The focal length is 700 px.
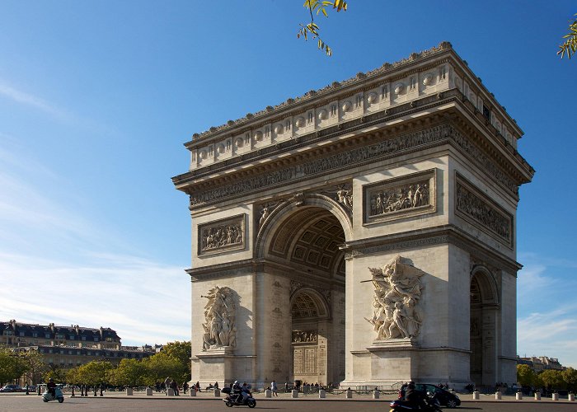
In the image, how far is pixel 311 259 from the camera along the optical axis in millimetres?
42094

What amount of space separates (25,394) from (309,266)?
3316 centimetres

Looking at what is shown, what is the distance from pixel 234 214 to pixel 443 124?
13.9 m

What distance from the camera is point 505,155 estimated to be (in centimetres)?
3694

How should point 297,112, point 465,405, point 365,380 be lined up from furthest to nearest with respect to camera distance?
1. point 297,112
2. point 365,380
3. point 465,405

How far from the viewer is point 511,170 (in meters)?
38.6

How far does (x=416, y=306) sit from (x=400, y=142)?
7.90m

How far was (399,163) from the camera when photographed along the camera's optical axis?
33.3m

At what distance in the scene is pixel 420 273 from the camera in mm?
31594

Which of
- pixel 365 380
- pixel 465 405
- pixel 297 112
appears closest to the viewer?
pixel 465 405

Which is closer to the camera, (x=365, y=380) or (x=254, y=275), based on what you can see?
(x=365, y=380)

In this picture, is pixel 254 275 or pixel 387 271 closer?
pixel 387 271

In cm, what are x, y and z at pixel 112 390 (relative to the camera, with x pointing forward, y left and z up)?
(6525, 1651, -1728)

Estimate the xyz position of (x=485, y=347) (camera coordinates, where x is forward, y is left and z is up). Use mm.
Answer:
(36000, -10173, -7315)

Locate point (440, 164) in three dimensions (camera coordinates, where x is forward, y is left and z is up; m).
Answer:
(31.86, -6.96, 1.91)

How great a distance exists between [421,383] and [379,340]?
4.07 meters

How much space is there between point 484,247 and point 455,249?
11.9ft

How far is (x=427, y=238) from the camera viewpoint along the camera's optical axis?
31.7m

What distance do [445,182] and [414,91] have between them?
496cm

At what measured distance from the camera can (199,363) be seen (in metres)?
40.1

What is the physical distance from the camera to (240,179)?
40.5 metres

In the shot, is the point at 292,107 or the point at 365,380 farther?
the point at 292,107

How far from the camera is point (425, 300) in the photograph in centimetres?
3128
